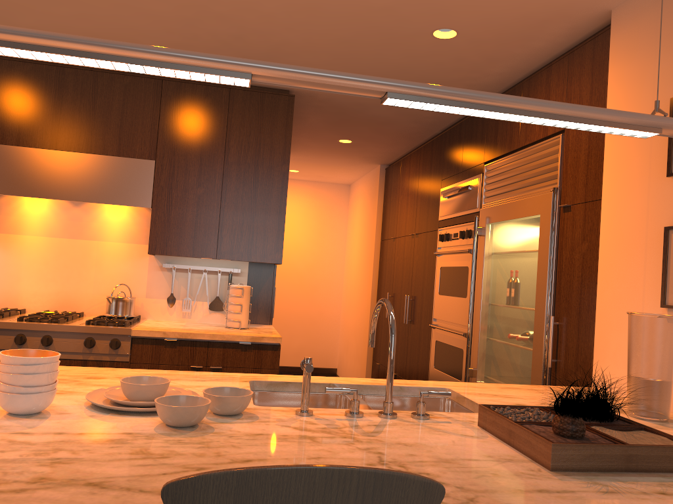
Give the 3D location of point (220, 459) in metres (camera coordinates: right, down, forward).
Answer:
(-0.24, 0.43, 1.21)

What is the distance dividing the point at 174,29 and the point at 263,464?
2.67m

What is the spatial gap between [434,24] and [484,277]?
161 cm

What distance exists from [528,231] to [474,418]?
1754 millimetres

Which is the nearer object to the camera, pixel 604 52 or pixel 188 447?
pixel 188 447

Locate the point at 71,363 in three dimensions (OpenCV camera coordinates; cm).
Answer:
(-154, 65, 340)

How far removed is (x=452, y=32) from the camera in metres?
3.01

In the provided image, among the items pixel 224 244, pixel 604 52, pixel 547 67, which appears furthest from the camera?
pixel 224 244

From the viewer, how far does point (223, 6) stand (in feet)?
9.36

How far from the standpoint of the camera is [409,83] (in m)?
1.63

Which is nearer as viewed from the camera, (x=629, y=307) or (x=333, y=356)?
(x=629, y=307)

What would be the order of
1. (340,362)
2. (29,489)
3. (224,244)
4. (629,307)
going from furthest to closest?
(340,362) > (224,244) > (629,307) > (29,489)

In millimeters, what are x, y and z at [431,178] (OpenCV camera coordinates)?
(802, -619, 4924)

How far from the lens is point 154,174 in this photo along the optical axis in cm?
385

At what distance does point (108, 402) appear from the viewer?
5.28ft

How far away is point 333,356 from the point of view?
7920 millimetres

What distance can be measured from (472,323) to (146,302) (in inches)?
88.9

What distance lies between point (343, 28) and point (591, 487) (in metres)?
2.48

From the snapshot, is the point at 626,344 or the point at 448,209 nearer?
the point at 626,344

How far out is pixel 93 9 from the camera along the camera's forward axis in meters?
2.99

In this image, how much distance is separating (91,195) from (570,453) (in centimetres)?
335

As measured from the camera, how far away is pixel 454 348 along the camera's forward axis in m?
4.13

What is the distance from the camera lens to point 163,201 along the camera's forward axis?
386 cm
